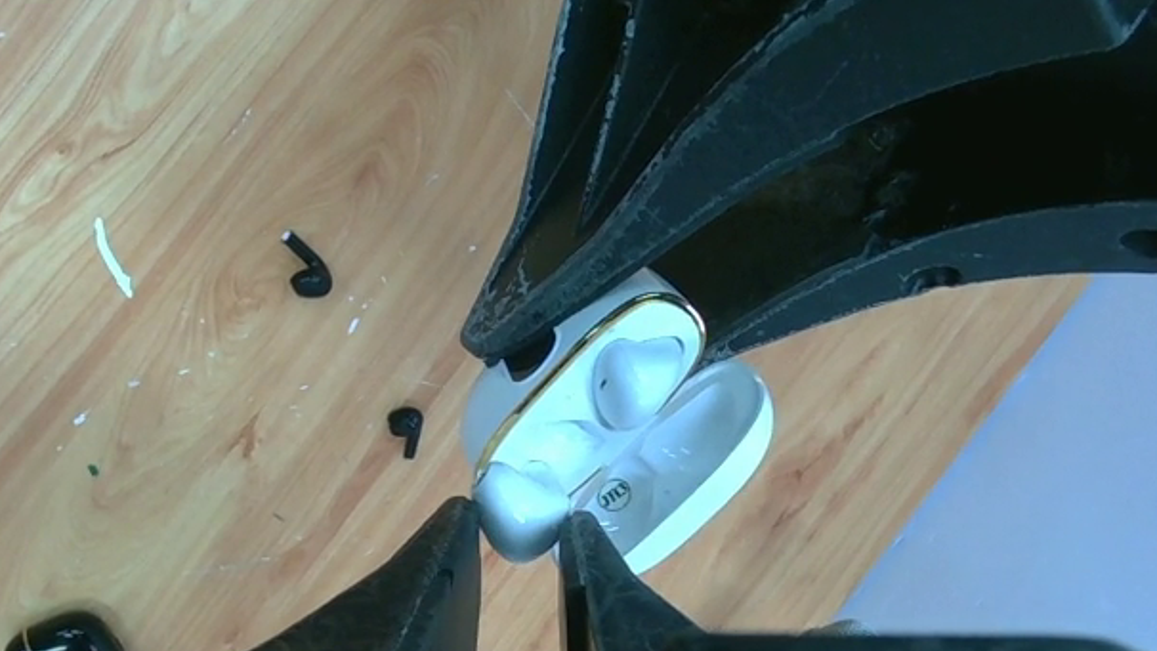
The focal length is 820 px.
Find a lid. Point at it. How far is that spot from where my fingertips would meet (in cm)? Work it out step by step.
Where the fingertips would meet: pixel (518, 526), depth ≈ 14.9 cm
Lid: pixel (617, 440), depth ≈ 15.4 cm
Ahead = object depth − fingertip depth = 15.4 − 14.9 = 0.5 cm
Right of the fingertips ≈ 1.8 cm
Down from the fingertips ≈ -1.6 cm
Distance = √(ahead² + right² + down²) = √(0.5² + 1.8² + (-1.6)²) = 2.5 cm
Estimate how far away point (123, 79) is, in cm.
31.6
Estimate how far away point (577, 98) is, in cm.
16.0
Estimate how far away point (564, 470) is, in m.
0.153
